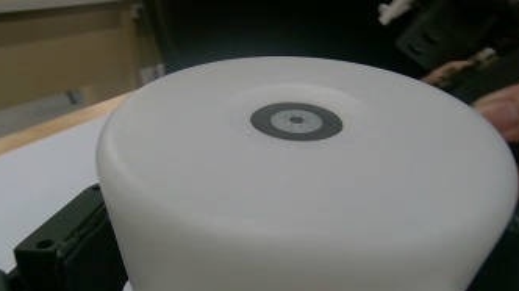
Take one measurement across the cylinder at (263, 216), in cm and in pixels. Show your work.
Real span ≈ 6.9 cm
Endpoints: (110, 216), (510, 216)
Span in pixels = 510 - 110 = 400 px
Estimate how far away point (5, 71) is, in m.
1.359
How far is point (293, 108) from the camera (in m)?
0.077
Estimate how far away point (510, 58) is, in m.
0.141
